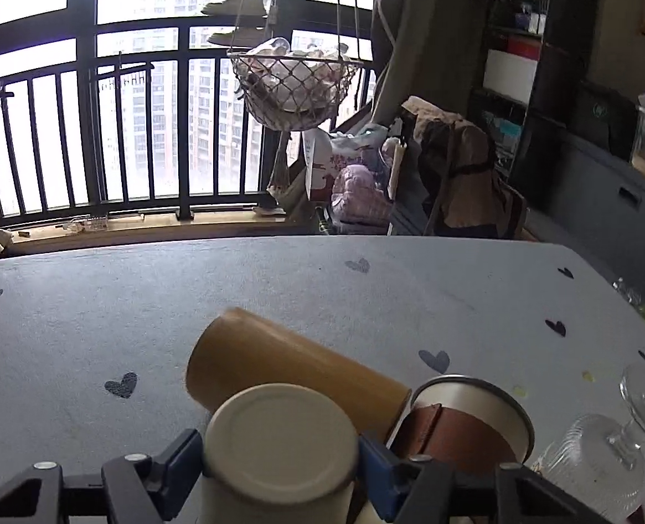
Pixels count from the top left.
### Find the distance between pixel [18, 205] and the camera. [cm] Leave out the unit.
157.0

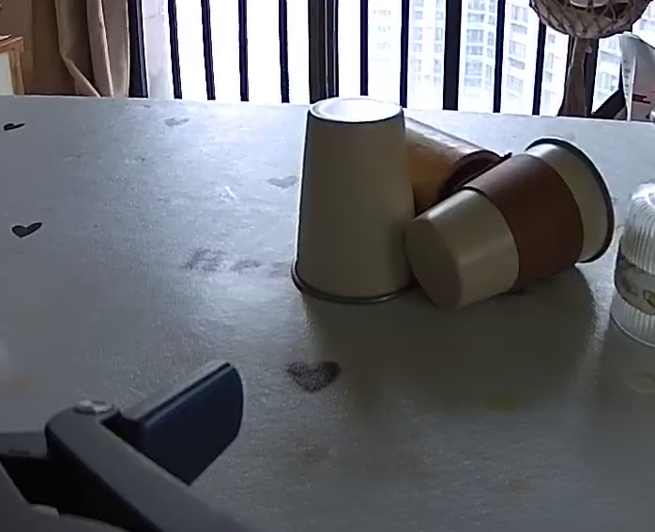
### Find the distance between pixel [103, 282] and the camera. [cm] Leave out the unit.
43.5

